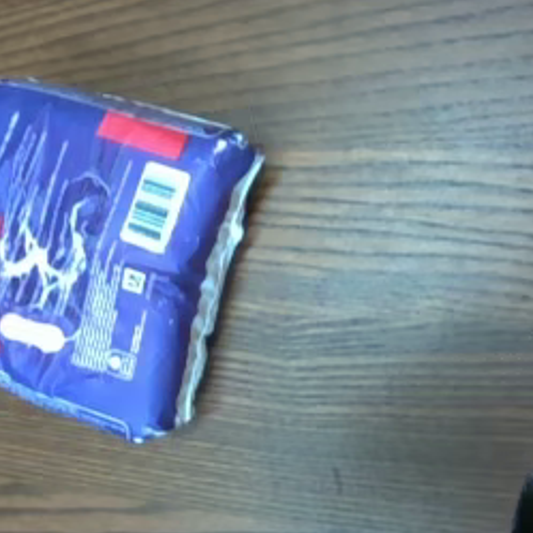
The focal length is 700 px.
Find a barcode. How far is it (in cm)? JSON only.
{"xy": [163, 183], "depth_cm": 27.4}
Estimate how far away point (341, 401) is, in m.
0.30
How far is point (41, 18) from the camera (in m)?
0.36
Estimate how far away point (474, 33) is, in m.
0.29
